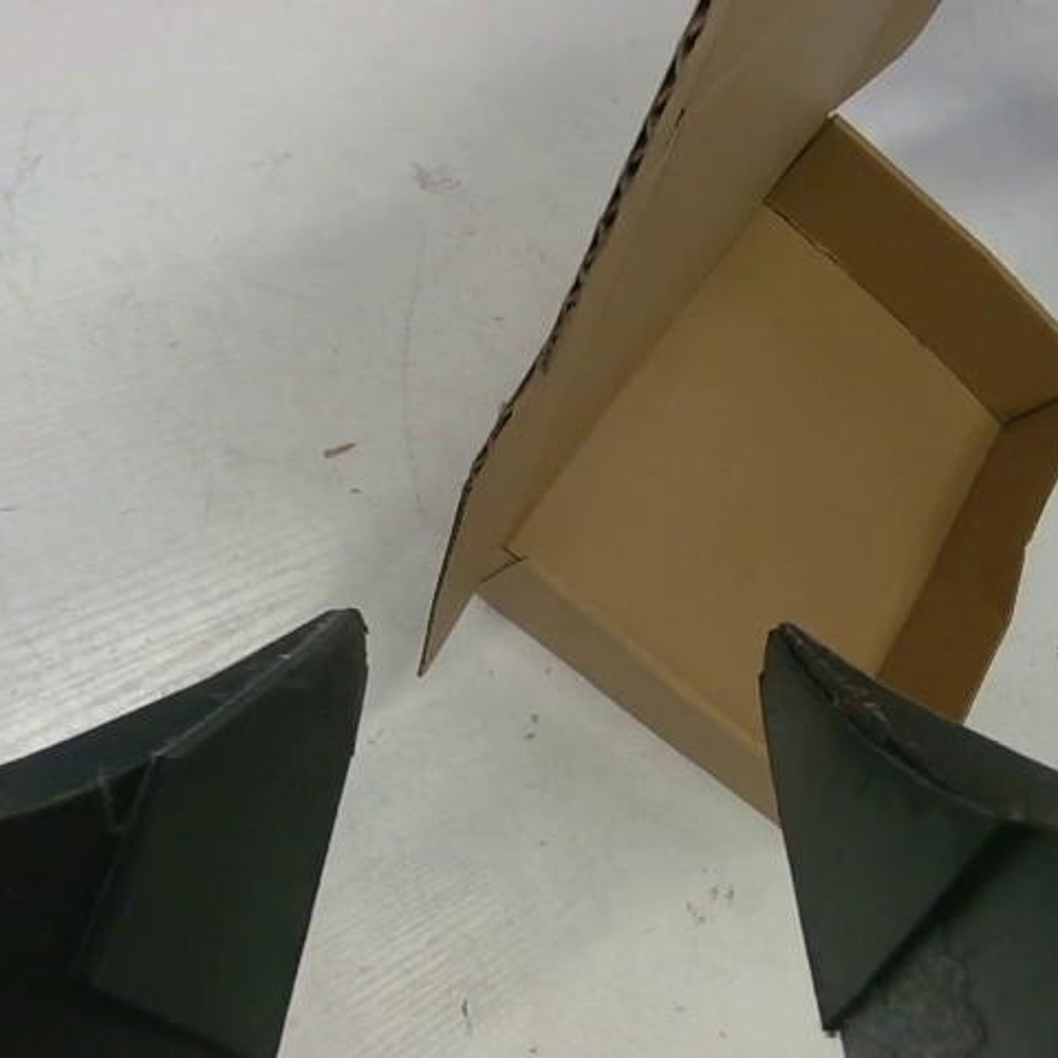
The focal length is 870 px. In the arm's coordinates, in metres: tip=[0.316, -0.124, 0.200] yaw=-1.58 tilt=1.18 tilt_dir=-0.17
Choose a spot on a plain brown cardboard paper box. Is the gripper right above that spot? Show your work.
Plain brown cardboard paper box: pixel (796, 408)
Going straight down, the gripper lands at: (389, 708)
Gap right in the image ≈ 0.182 m
Gap up in the image ≈ 0.149 m
Image right, in the arm's axes = (cos(yaw), sin(yaw)) = (cos(-1.58), sin(-1.58)) = (-0.009, -1.000)
Image up, in the arm's axes = (-sin(yaw), cos(yaw)) = (1.000, -0.009)
Move = gap right × image right + gap up × image up = 0.182 × (-0.009, -1.000) + 0.149 × (1.000, -0.009) = (0.147, -0.183) m
Target = tip + move = (0.316, -0.124) + (0.147, -0.183) = (0.463, -0.307) m
Distance to move = √(0.147² + (-0.183)²) = 0.235 m
Lined up (within 0.02 m)? 0.235 ≥ 0.02, so no
